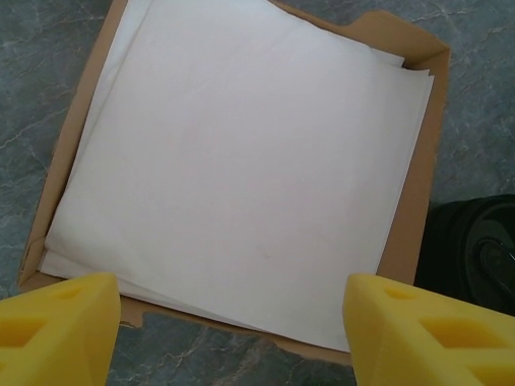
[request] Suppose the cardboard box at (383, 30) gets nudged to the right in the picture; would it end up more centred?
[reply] no
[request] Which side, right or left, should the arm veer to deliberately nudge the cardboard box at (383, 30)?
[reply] right
